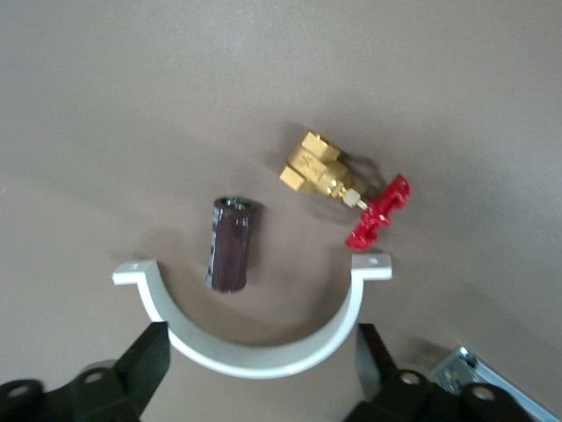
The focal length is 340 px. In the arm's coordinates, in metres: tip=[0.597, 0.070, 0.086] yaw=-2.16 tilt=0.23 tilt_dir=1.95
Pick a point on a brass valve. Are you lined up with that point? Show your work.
Brass valve: pixel (313, 169)
Spot straight below the gripper: (286, 264)
Gap right in the picture: about 0.021 m
Gap up in the picture: about 0.075 m
Picture right, in the arm's axes = (cos(yaw), sin(yaw)) = (cos(-2.16), sin(-2.16)) = (-0.556, -0.831)
Picture up, in the arm's axes = (-sin(yaw), cos(yaw)) = (0.831, -0.556)
Move = gap right * picture right + gap up * picture up = 0.021 * (-0.556, -0.831) + 0.075 * (0.831, -0.556) = (0.051, -0.059) m
Goal = tip + move = (0.597, 0.070) + (0.051, -0.059) = (0.648, 0.011) m
Length of the move = sqrt(0.051^2 + (-0.059)^2) = 0.078 m
Lined up (within 0.02 m)? 0.078 >= 0.02, so no
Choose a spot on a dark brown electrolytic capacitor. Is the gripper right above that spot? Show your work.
Dark brown electrolytic capacitor: pixel (233, 214)
Spot straight below the gripper: (286, 264)
Gap right in the picture: about -0.030 m
Gap up in the picture: about 0.046 m
Picture right, in the arm's axes = (cos(yaw), sin(yaw)) = (cos(-2.16), sin(-2.16)) = (-0.556, -0.831)
Picture up, in the arm's axes = (-sin(yaw), cos(yaw)) = (0.831, -0.556)
Move = gap right * picture right + gap up * picture up = -0.030 * (-0.556, -0.831) + 0.046 * (0.831, -0.556) = (0.055, -0.001) m
Goal = tip + move = (0.597, 0.070) + (0.055, -0.001) = (0.652, 0.069) m
Length of the move = sqrt(0.055^2 + (-0.001)^2) = 0.055 m
Lined up (within 0.02 m)? 0.055 >= 0.02, so no
